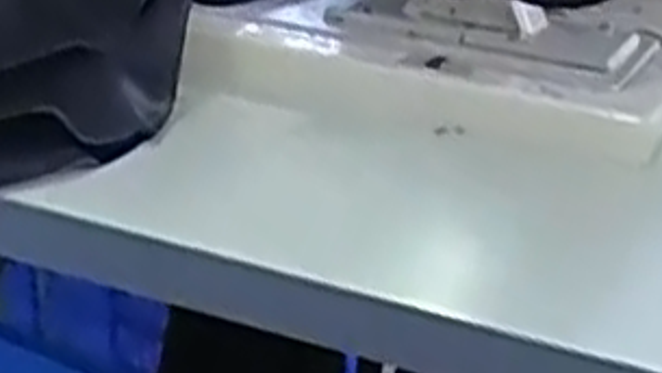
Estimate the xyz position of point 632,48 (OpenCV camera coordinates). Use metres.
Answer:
(0.217, -0.099, 0.969)

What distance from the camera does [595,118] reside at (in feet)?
2.52

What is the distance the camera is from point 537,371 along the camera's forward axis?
2.066 ft

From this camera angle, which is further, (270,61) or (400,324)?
(270,61)

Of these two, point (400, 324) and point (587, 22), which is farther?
point (587, 22)

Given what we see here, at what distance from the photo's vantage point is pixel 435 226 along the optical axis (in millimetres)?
863

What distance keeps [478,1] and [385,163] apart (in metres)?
0.13

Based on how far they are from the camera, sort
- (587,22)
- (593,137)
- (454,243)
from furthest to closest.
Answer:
(587,22) → (454,243) → (593,137)

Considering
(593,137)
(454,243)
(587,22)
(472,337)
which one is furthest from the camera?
(587,22)

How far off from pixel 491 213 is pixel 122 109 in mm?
235

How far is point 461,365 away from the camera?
0.65 meters

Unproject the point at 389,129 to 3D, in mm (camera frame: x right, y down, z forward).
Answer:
(37, -36, 854)

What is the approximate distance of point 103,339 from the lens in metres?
0.90

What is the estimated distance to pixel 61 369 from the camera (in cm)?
88.8

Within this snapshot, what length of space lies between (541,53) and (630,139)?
15.9 cm

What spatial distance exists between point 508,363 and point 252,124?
1.041ft

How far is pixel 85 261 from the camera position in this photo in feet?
2.33

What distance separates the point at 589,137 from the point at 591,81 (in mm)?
84

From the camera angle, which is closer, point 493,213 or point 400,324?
point 400,324

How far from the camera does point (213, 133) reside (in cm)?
90.0

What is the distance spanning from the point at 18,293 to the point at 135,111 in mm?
184

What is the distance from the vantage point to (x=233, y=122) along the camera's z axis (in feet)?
2.94

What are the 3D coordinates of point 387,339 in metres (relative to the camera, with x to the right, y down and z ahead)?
(0.028, 0.074, 0.663)
